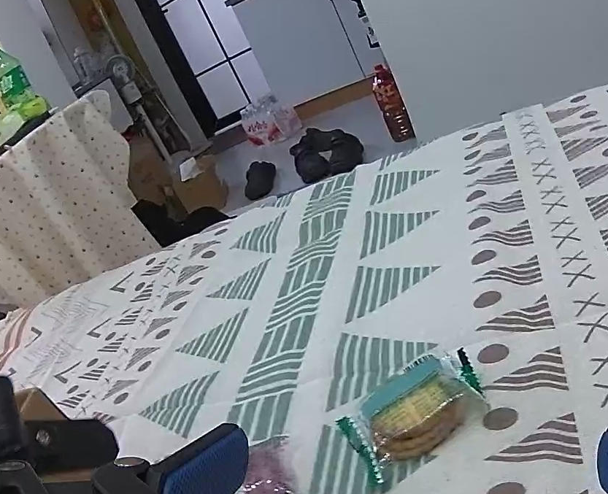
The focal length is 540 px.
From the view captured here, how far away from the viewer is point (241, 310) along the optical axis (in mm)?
481

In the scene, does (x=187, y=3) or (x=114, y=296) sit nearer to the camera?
(x=114, y=296)

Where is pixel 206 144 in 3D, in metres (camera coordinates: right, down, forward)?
(-0.638, -0.654, 3.409)

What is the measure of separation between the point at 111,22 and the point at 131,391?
3.280m

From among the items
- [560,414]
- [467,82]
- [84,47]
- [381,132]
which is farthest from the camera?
[84,47]

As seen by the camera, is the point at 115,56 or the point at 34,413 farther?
the point at 115,56

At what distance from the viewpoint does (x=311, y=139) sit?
2.114 meters

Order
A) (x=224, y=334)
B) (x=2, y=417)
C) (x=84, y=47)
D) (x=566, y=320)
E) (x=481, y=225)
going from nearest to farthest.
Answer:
(x=2, y=417)
(x=566, y=320)
(x=481, y=225)
(x=224, y=334)
(x=84, y=47)

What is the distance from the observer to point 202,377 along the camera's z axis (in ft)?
1.363

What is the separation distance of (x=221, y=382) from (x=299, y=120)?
7.685 ft

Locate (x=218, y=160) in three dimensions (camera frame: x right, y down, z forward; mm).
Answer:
(-461, -455, 2849)

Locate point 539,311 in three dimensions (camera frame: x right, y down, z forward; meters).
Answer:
(0.134, 0.036, 0.289)

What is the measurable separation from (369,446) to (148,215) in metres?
1.497

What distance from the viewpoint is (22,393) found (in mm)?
314

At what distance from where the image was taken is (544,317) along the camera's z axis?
0.928ft

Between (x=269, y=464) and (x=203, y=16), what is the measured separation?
129.02 inches

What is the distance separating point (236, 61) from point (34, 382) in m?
2.921

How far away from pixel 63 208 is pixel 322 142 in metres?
1.265

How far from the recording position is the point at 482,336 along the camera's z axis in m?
0.296

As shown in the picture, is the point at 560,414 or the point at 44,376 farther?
the point at 44,376

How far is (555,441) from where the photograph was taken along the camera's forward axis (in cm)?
21.6

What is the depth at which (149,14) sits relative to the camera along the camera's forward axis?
3133mm

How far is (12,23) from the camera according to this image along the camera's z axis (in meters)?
1.636
